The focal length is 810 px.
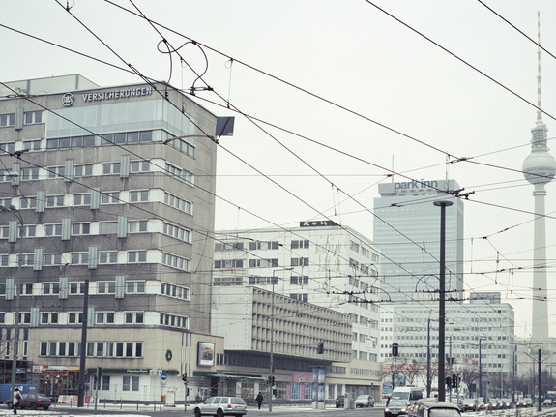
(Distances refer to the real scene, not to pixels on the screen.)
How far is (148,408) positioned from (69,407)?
22.9 ft

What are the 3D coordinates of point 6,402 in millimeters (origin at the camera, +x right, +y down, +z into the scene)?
(-21827, 15629, 65666)

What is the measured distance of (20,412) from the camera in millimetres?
49184

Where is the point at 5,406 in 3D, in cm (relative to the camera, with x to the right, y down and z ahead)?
(-2174, 1582, 6516)

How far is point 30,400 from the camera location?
60.1 metres

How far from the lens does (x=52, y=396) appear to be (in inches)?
3117

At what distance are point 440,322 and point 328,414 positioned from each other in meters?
30.5

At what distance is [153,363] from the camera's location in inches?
3158

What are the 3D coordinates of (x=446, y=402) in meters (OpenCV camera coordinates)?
(5.58, 6.45, 26.78)

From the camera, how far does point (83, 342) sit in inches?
2224

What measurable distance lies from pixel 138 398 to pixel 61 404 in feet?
26.9

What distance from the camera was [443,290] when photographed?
3610 centimetres

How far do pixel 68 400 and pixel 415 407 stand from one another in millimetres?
53107

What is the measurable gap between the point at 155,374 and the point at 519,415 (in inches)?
1374

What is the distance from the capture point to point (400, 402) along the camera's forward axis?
56.1 m

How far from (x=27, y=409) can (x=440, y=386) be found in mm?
34907

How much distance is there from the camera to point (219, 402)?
5194 centimetres

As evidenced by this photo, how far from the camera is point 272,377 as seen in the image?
68.7 metres
